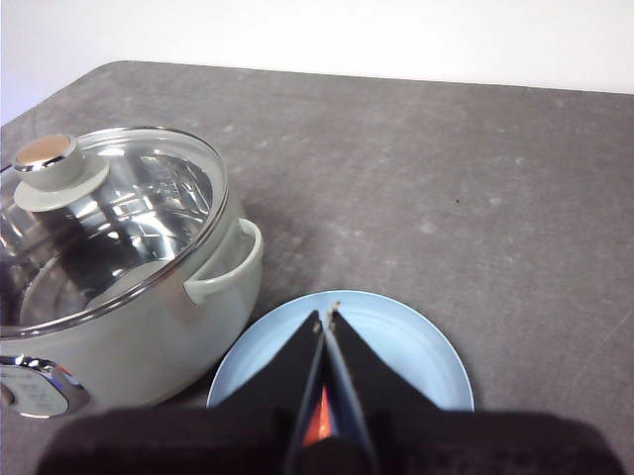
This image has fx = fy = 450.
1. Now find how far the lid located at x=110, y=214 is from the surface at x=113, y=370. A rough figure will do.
7 inches
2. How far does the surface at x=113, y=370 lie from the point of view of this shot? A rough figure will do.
12 inches
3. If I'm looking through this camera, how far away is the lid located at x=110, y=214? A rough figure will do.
18 inches
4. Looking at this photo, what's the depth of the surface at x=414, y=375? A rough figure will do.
14 inches
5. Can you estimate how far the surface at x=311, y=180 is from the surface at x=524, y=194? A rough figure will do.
10 inches
